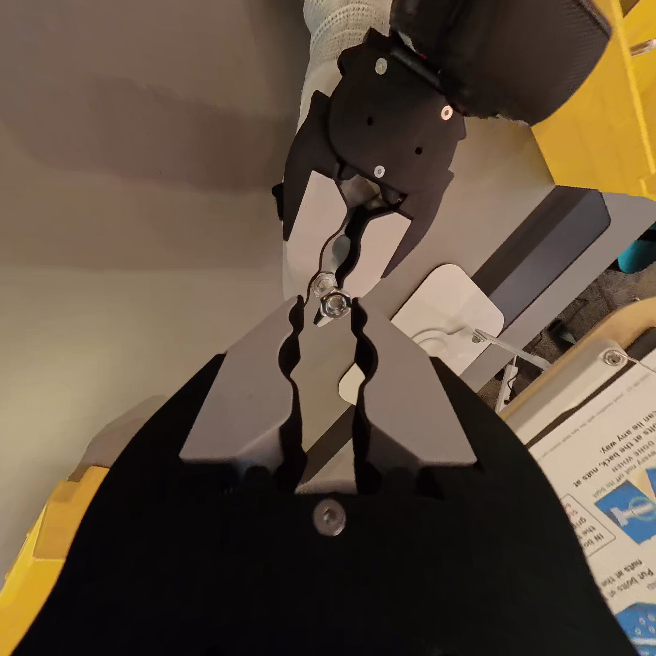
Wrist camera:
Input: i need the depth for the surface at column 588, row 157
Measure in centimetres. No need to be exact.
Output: Depth: 26 cm.
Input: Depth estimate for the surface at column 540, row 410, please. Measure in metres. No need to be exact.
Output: The camera is 0.21 m from the surface at column 540, row 410.
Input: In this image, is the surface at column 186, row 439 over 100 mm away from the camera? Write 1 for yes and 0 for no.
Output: 0
